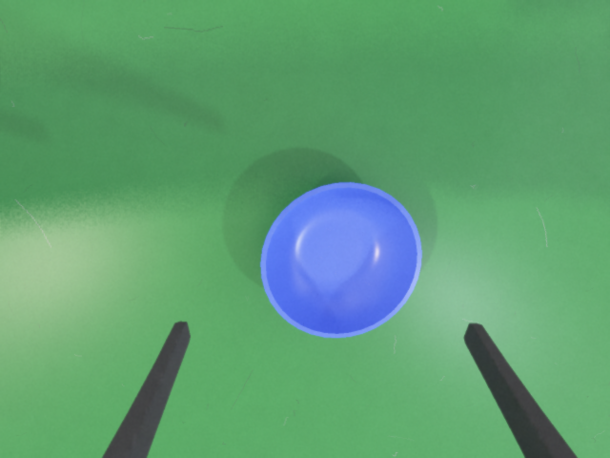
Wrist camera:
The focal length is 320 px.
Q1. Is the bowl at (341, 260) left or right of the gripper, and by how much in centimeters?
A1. right by 1.9 centimetres

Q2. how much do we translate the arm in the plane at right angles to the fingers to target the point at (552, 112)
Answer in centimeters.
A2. right by 16.6 centimetres, up by 4.4 centimetres

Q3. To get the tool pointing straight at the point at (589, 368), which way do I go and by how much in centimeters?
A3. right by 24.6 centimetres, down by 16.5 centimetres

